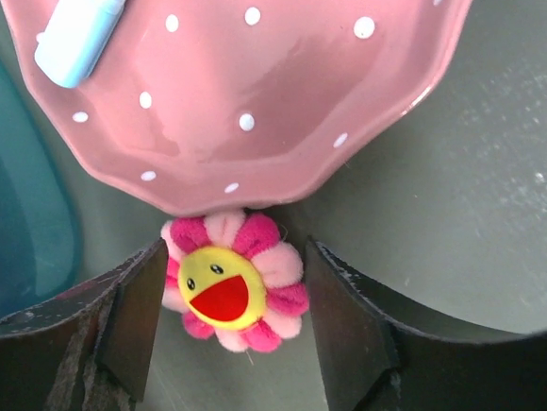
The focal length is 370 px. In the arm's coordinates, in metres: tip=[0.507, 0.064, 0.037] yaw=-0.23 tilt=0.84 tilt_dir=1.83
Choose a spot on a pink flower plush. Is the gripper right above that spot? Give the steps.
Pink flower plush: at (230, 293)
Where the gripper would land: (235, 247)
Gap right in the image ≈ -0.001 m
Gap up in the image ≈ -0.019 m
Image right, in the arm's axes = (cos(yaw), sin(yaw)) = (cos(-0.23), sin(-0.23)) = (0.974, -0.228)
Image up, in the arm's axes = (-sin(yaw), cos(yaw)) = (0.228, 0.974)
Move = gap right · image right + gap up · image up = -0.001 · (0.974, -0.228) + (-0.019) · (0.228, 0.974) = (-0.005, -0.018) m
Goal = tip + move = (0.507, 0.064) + (-0.005, -0.018) = (0.502, 0.046) m
Length of the move = √((-0.005)² + (-0.018)²) = 0.019 m
Lined up (within 0.02 m)? 0.019 < 0.02, so yes
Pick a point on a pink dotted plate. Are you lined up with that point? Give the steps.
Pink dotted plate: at (245, 70)
Where the gripper would land: (235, 247)
Gap right in the image ≈ 0.002 m
Gap up in the image ≈ 0.068 m
Image right, in the arm's axes = (cos(yaw), sin(yaw)) = (cos(-0.23), sin(-0.23)) = (0.974, -0.228)
Image up, in the arm's axes = (-sin(yaw), cos(yaw)) = (0.228, 0.974)
Move = gap right · image right + gap up · image up = 0.002 · (0.974, -0.228) + 0.068 · (0.228, 0.974) = (0.017, 0.066) m
Goal = tip + move = (0.507, 0.064) + (0.017, 0.066) = (0.524, 0.130) m
Length of the move = √(0.017² + 0.066²) = 0.068 m
Lined up (within 0.02 m)? 0.068 ≥ 0.02, so no
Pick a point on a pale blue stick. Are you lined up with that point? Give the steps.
Pale blue stick: at (85, 14)
Where the gripper would land: (235, 247)
Gap right in the image ≈ -0.060 m
Gap up in the image ≈ 0.092 m
Image right, in the arm's axes = (cos(yaw), sin(yaw)) = (cos(-0.23), sin(-0.23)) = (0.974, -0.228)
Image up, in the arm's axes = (-sin(yaw), cos(yaw)) = (0.228, 0.974)
Move = gap right · image right + gap up · image up = -0.060 · (0.974, -0.228) + 0.092 · (0.228, 0.974) = (-0.037, 0.103) m
Goal = tip + move = (0.507, 0.064) + (-0.037, 0.103) = (0.470, 0.167) m
Length of the move = √((-0.037)² + 0.103²) = 0.109 m
Lined up (within 0.02 m)? 0.109 ≥ 0.02, so no
